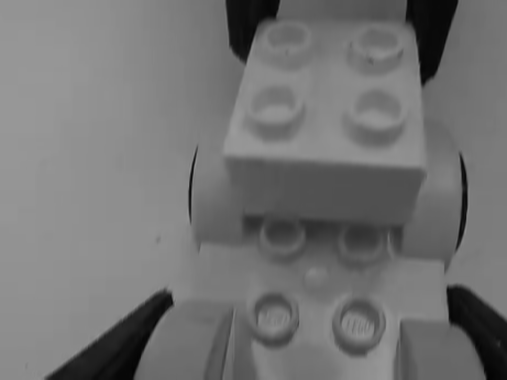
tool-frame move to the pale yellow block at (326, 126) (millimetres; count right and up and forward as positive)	[+2, +46, -3]
